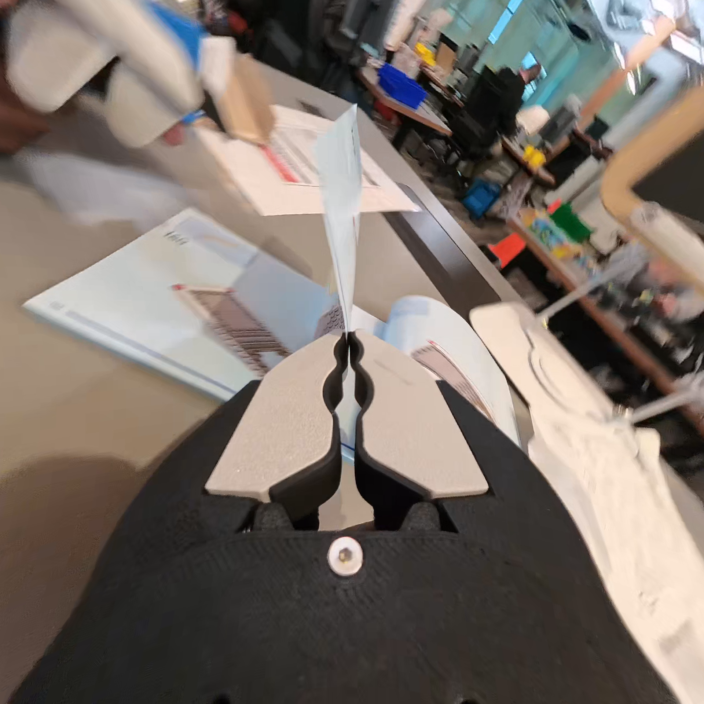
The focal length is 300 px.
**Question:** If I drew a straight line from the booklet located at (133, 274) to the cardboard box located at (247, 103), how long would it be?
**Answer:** 32.8 centimeters

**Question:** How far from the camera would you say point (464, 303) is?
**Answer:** 35.8 centimeters

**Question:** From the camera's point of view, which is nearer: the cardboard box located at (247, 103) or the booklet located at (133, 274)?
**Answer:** the booklet

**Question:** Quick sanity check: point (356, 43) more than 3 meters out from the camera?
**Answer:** no

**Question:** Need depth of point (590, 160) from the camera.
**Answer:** 467.6 centimeters

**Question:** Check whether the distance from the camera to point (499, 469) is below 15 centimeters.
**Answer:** yes

